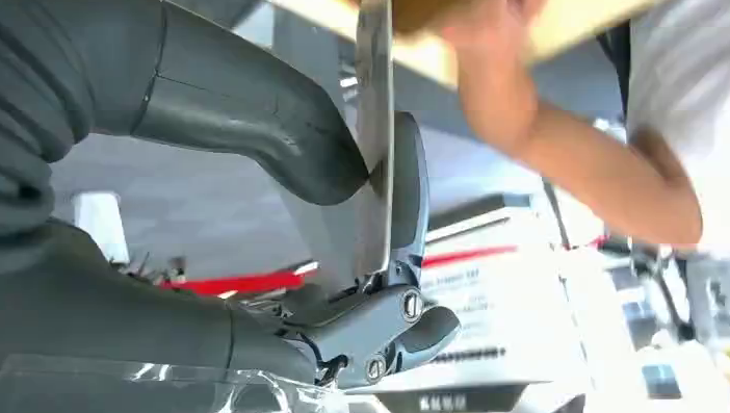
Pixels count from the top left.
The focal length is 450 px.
Nearer to camera: the surface at (662, 323), or the surface at (491, 343)?
[a] the surface at (662, 323) [b] the surface at (491, 343)
a
Can you tell how far the surface at (548, 30) is from the camera?
[a] 14 cm [b] 57 cm [c] 28 cm [d] 7 cm
b
How do the surface at (725, 185) and the surface at (489, 390) compare, which is closer to the camera?
[a] the surface at (489, 390) [b] the surface at (725, 185)
b
